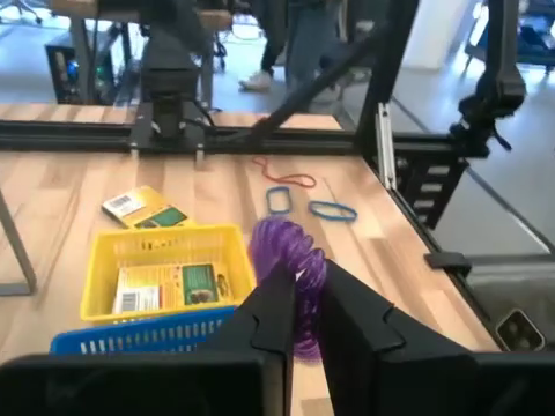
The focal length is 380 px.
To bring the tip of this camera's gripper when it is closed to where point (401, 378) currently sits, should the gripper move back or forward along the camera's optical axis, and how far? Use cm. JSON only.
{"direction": "back", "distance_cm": 5.9}

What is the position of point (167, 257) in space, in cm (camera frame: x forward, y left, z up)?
(41.9, 12.4, -5.5)

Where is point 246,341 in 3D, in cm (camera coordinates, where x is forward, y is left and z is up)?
(6.1, 0.5, -2.2)

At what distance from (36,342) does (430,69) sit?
4.61m

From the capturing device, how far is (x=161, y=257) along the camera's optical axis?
16.43 inches

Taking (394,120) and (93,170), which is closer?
(93,170)

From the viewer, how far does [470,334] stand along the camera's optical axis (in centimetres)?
41.3

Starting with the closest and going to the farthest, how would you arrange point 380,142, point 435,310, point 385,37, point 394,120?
point 435,310
point 385,37
point 380,142
point 394,120

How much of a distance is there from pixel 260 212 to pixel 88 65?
1.72 meters

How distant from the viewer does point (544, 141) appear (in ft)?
10.51

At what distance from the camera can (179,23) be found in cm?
26.0

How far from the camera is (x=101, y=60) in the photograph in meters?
2.32

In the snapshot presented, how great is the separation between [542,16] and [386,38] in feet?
15.44

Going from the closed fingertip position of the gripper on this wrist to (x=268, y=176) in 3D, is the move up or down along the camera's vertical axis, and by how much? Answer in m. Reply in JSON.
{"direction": "up", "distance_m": 0.073}

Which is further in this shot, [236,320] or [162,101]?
[162,101]

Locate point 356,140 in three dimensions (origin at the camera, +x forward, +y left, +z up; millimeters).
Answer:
(713, -150, 128)

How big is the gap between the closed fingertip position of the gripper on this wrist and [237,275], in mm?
298

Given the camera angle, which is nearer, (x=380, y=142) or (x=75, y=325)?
(x=75, y=325)

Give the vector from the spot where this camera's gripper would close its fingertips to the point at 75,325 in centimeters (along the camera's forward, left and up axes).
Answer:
(25.2, 20.7, -9.5)

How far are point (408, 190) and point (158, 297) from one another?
0.59 m

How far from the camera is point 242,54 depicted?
366.0cm

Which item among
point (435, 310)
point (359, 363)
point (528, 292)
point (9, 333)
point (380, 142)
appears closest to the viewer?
point (359, 363)

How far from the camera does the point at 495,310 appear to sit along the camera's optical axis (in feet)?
1.48

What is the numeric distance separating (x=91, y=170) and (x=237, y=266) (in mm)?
326

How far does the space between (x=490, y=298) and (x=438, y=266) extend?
73 mm

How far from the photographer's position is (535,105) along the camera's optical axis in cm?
394.8

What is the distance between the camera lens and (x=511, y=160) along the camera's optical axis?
2.83 metres
